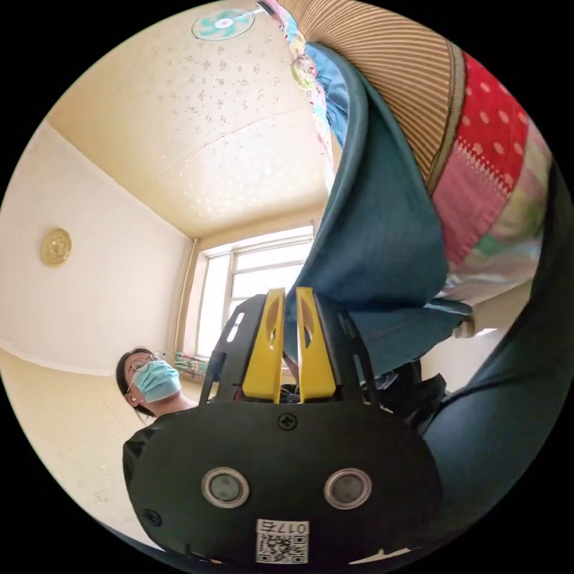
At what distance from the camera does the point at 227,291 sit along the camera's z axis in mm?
2615

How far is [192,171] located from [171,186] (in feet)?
1.43

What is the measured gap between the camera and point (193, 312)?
268.7 cm

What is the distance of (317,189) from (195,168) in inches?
61.34

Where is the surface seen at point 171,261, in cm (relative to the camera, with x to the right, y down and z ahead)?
(-207.7, -56.7, 254.6)

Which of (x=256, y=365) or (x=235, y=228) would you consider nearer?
(x=256, y=365)

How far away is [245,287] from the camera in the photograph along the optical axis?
2.53m

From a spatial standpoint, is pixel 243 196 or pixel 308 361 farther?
pixel 243 196

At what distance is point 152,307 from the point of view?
216.0cm

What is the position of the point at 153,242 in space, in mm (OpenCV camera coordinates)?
(-2199, -836, 2167)

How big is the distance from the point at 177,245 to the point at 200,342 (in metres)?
1.81

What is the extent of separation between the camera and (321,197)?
2.03 m

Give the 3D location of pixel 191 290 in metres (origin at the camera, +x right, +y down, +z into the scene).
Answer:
(-1.712, -0.044, 2.688)

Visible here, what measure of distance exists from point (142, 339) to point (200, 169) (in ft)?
8.15

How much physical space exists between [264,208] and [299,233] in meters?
0.64

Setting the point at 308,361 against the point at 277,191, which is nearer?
the point at 308,361

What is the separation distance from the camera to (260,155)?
143.1 centimetres

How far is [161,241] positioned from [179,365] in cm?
206.8

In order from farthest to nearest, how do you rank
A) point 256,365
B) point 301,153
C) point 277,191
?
point 277,191 > point 301,153 > point 256,365

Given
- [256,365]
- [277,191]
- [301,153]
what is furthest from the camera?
[277,191]

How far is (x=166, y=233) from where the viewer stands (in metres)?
2.39

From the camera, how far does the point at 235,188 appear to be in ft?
6.18

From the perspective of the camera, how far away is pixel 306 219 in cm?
222.9
